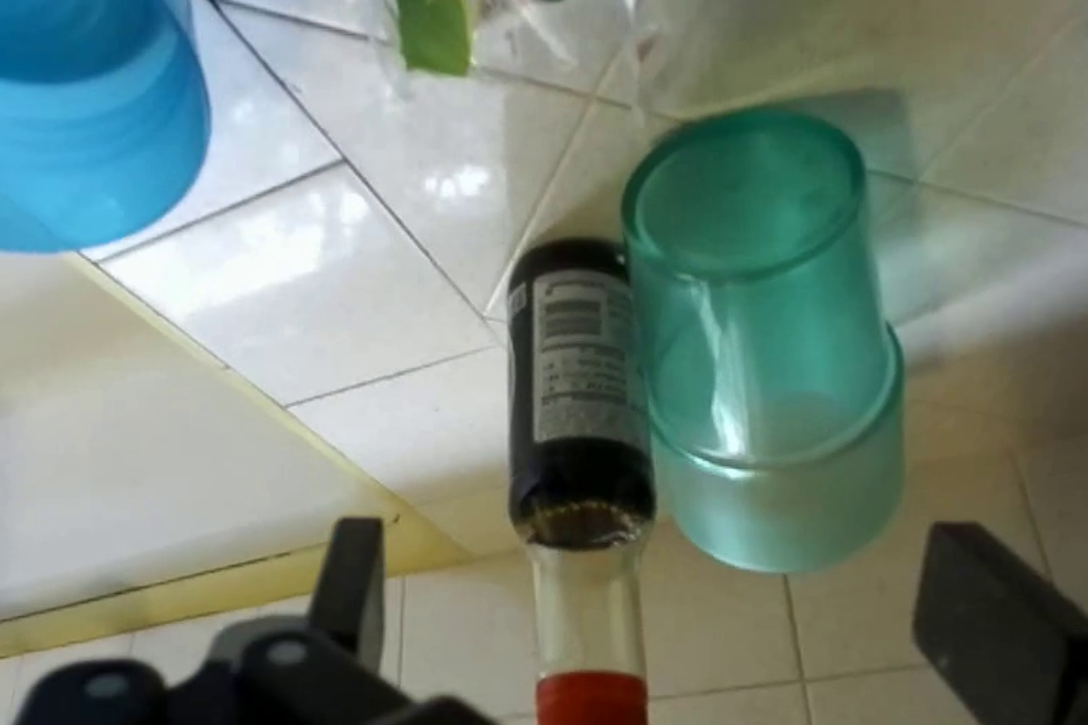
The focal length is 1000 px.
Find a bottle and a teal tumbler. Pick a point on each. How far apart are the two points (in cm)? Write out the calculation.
Bottle: pixel (581, 500), depth ≈ 28.9 cm
Teal tumbler: pixel (769, 350), depth ≈ 28.5 cm
Offset in the image plane ≈ 6.8 cm
Depth offset = 28.9 - 28.5 = 0.4 cm
Distance = √(offset in the image plane² + depth offset²) = √(6.8² + 0.4²) = 6.8 cm
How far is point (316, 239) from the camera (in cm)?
33.8
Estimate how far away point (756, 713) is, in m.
0.452
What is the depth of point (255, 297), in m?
0.365
